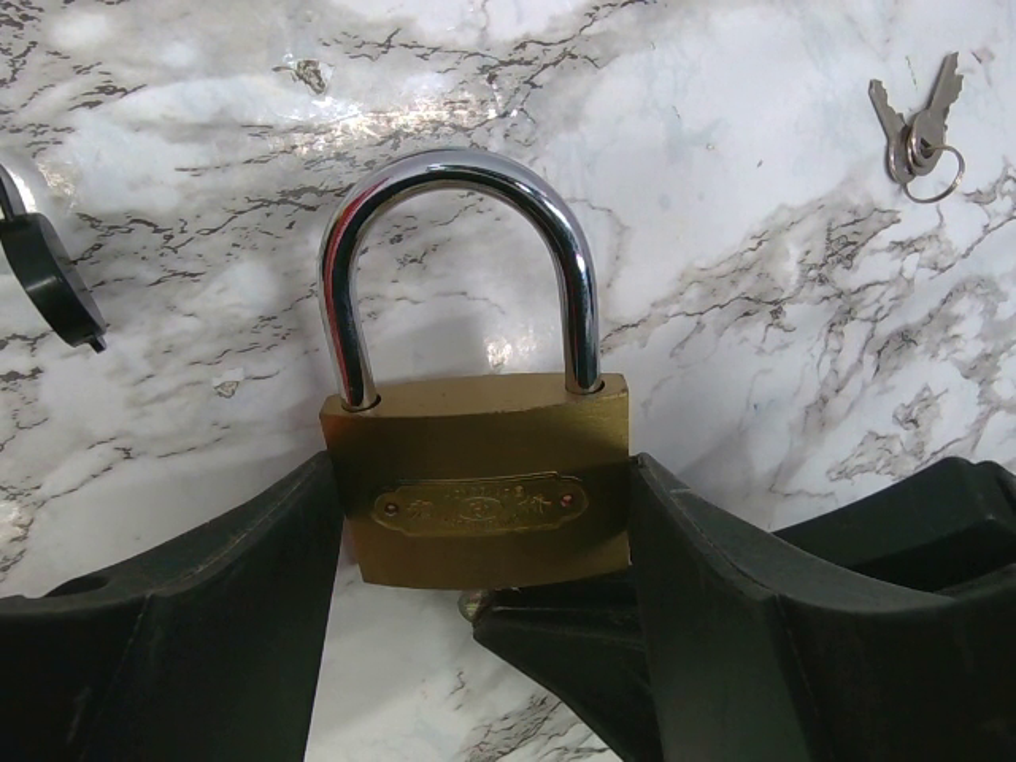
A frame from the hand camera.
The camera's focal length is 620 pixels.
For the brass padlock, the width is 5.3cm.
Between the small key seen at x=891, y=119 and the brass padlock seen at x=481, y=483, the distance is 19.5cm.
